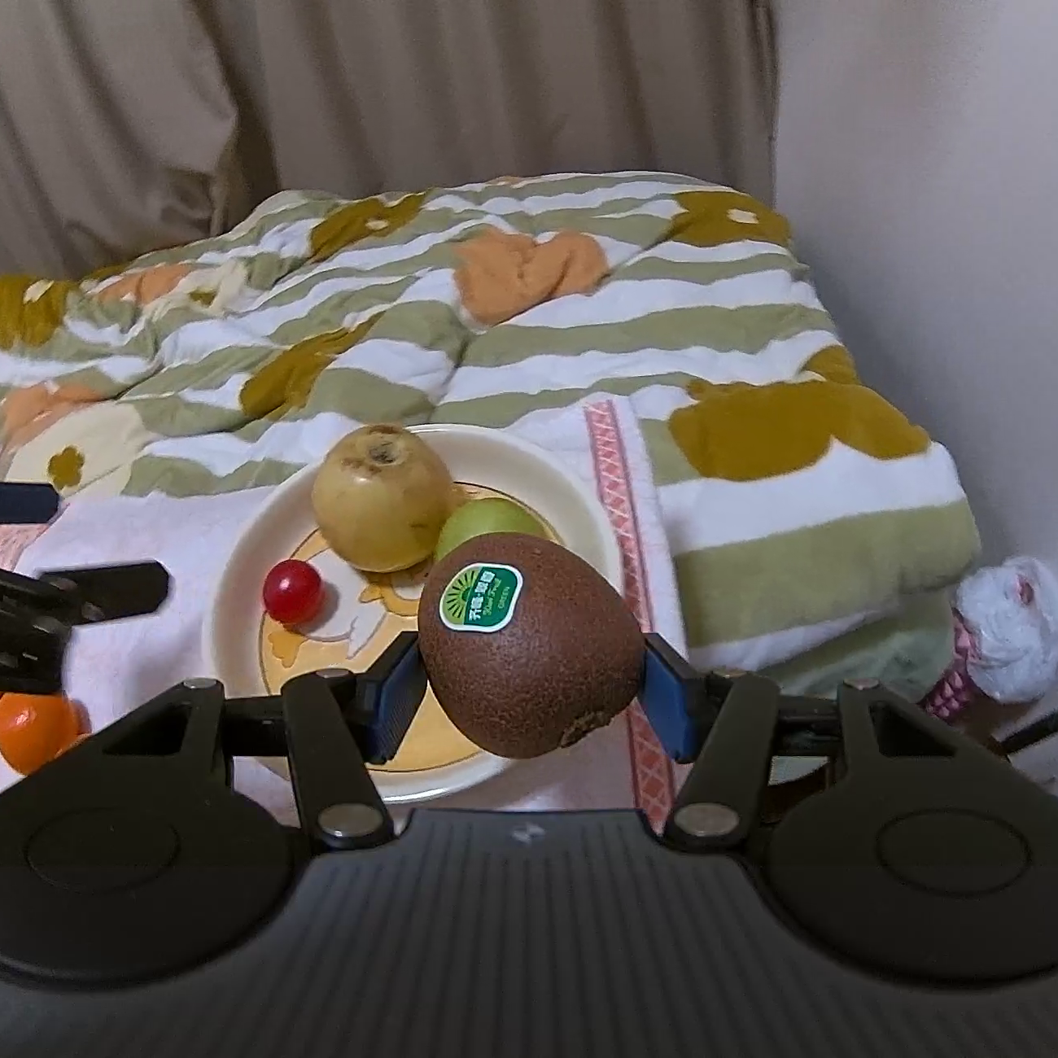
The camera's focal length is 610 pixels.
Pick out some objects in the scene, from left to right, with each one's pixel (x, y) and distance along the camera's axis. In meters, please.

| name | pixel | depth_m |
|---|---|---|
| red cherry tomato | [293, 590] | 0.278 |
| green fruit | [475, 518] | 0.259 |
| round white plate | [496, 461] | 0.320 |

